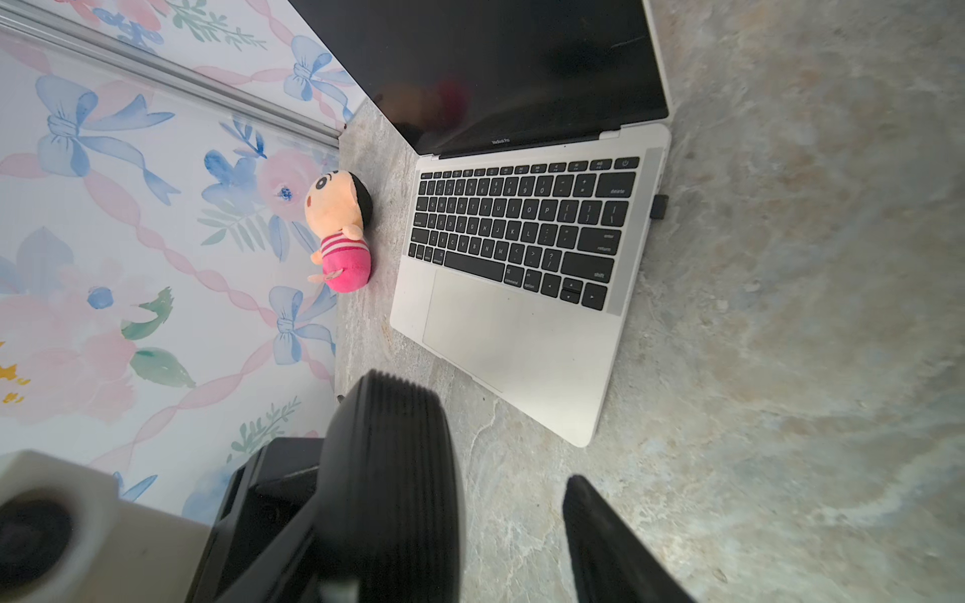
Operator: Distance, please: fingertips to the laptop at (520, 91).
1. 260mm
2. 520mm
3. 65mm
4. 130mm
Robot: 1
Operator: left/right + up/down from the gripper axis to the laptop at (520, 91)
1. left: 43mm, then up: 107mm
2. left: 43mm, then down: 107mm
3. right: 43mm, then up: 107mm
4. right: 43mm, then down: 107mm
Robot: 3
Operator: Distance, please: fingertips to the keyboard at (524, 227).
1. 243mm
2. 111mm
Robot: 1
